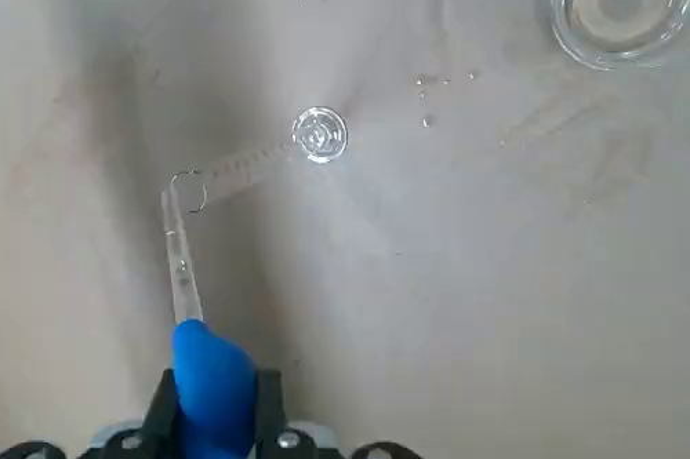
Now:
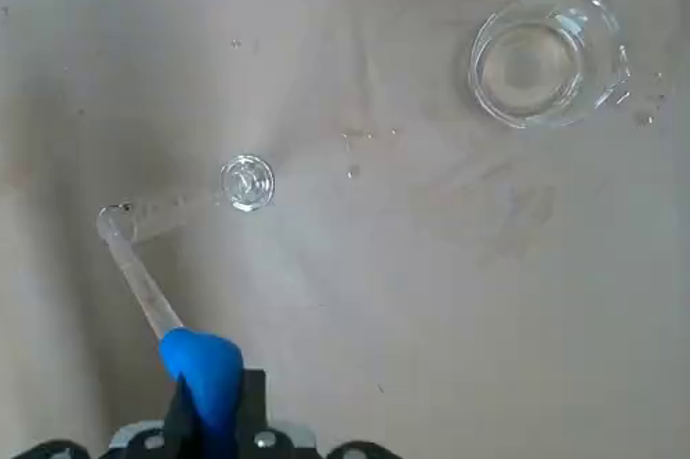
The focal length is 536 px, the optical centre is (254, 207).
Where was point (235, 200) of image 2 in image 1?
[309, 153]
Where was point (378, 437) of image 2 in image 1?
[457, 385]
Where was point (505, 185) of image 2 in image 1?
[597, 128]
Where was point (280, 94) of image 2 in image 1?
[351, 43]
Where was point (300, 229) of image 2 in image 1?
[374, 180]
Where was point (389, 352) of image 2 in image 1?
[468, 302]
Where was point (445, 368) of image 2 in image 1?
[527, 319]
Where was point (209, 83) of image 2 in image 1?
[278, 36]
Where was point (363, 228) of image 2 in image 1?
[440, 177]
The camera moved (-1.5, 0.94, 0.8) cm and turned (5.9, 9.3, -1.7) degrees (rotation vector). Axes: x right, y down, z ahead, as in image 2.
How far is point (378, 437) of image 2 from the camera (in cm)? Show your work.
Match in image 1: (457, 385)
Lens distortion: small
Without the rotation = (457, 385) rotated by (-5.9, -9.3, 1.7) degrees = (362, 443)
Shift in x = 362 − 378 = -16 px
Pixels from centre = 362 − 254 = 108 px
Depth = (focal length × move right − pixels from centre × move ahead) ÷ shift = (536 × (-1.5) − 108 × 0.8) ÷ (-16) = (-804 − 86.4) ÷ (-16) = -890.4 ÷ (-16) = 55.6 cm
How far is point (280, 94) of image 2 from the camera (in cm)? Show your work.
Match in image 1: (351, 43)
Lens distortion: small
Without the rotation = (351, 43) rotated by (-5.9, -9.3, 1.7) degrees = (265, 105)
Shift in x = 265 − 280 = -15 px
Pixels from centre = 265 − 254 = 11 px
Depth = (focal length × move right − pixels from centre × move ahead) ÷ shift = (536 × (-1.5) − 11 × 0.8) ÷ (-15) = (-804 − 8.8) ÷ (-15) = -812.8 ÷ (-15) = 54.2 cm
